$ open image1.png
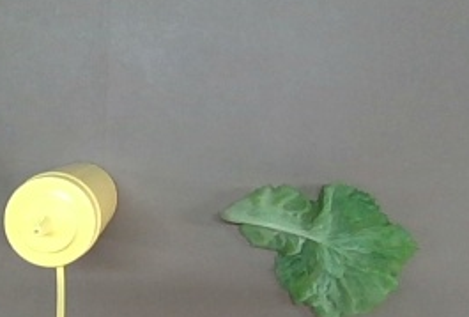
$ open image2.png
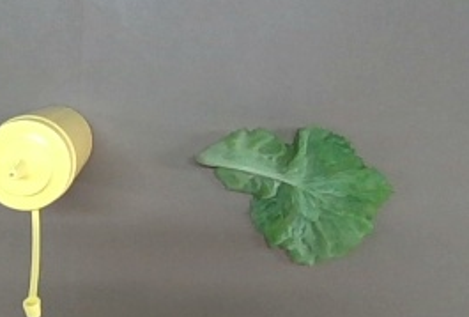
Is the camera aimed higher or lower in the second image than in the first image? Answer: Lower
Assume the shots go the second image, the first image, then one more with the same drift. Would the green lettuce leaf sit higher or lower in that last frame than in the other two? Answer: Lower
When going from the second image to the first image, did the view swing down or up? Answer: Up
